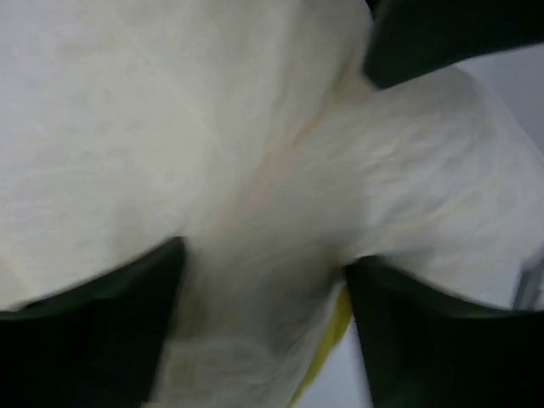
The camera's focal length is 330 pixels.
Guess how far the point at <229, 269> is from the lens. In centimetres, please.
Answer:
approx. 14.2 centimeters
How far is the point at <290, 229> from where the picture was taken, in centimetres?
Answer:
approx. 14.1 centimeters
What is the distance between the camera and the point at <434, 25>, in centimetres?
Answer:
approx. 8.4 centimeters
